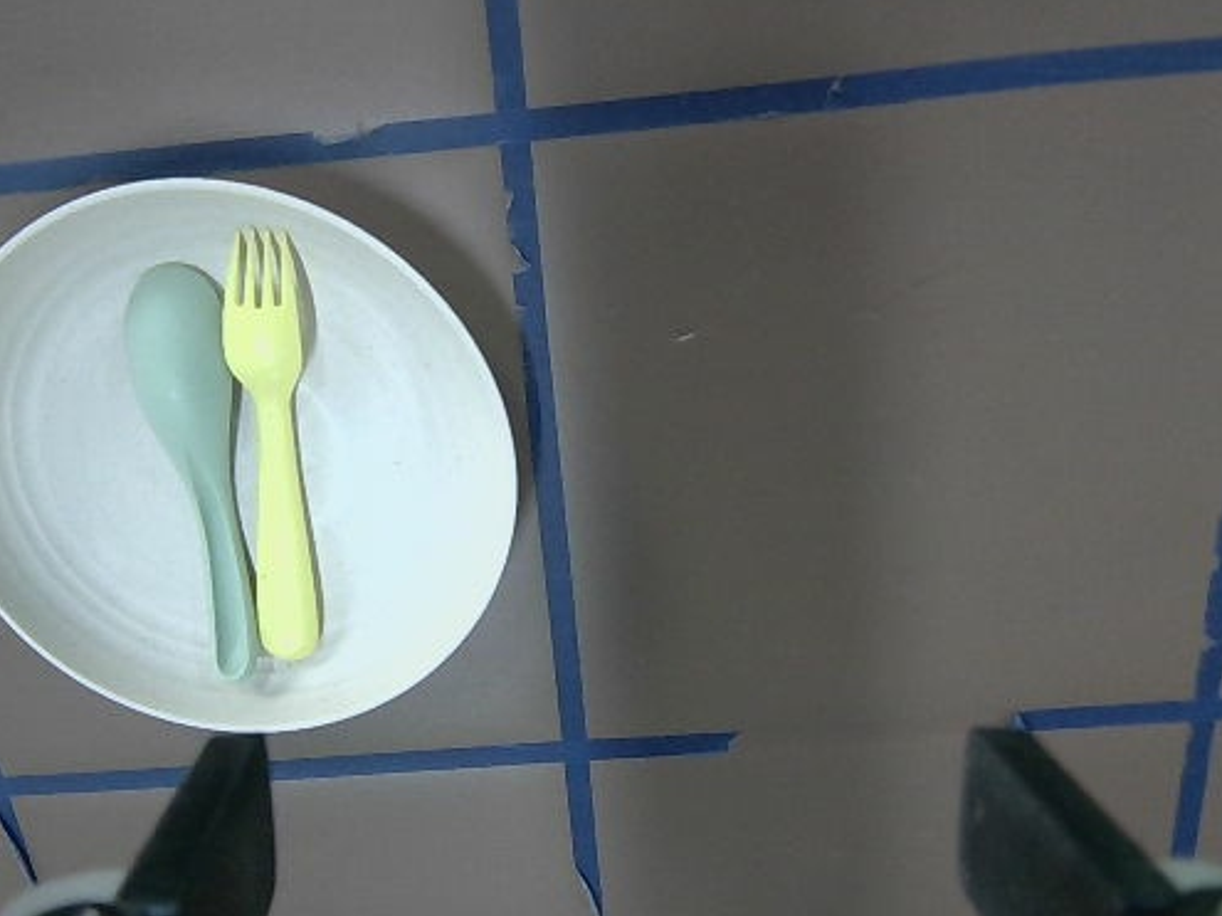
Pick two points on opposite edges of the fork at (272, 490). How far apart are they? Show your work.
True span: about 15.3 cm
Opposite edges: (257, 230), (282, 657)
Span in pixels = sqrt((282 - 257)^2 + (657 - 230)^2) = 428 px
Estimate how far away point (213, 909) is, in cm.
11.9
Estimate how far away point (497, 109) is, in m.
0.363
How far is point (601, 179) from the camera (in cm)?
37.0
